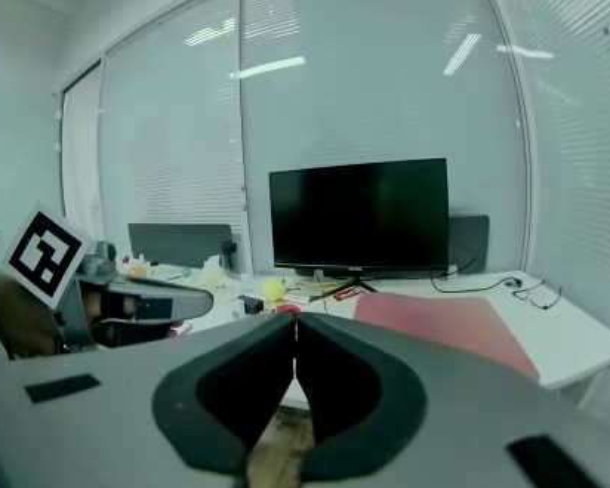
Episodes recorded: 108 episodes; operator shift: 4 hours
Question: What's the depth to the surface at (274, 271) in centimetres? No need to be exact. Leave out the unit.
Answer: 106

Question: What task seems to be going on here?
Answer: A gripper is being moved toward a cluttered desk, perhaps to pick something up.

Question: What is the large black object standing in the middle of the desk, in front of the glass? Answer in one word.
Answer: Monitor

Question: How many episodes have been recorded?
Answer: 108 episodes have been recorded.

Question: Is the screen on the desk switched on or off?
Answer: It looks off

